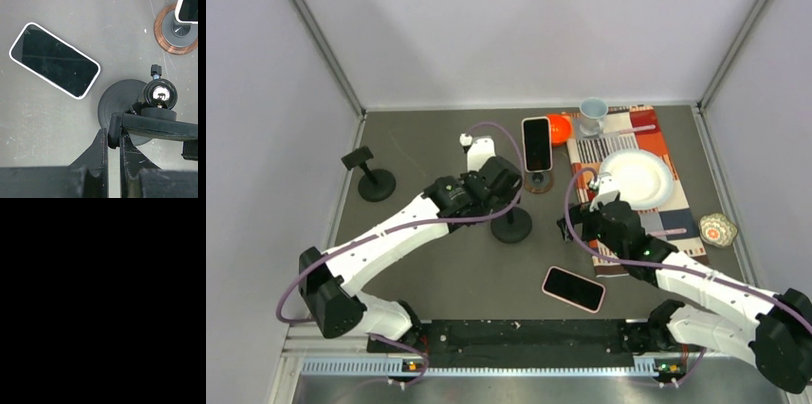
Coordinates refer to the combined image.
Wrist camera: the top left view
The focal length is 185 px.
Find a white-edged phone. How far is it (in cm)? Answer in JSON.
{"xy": [55, 61], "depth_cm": 32.3}
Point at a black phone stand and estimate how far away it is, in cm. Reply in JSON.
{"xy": [161, 126], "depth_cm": 13.0}
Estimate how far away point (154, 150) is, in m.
0.35
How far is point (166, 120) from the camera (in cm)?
13.3
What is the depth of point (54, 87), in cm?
33.5
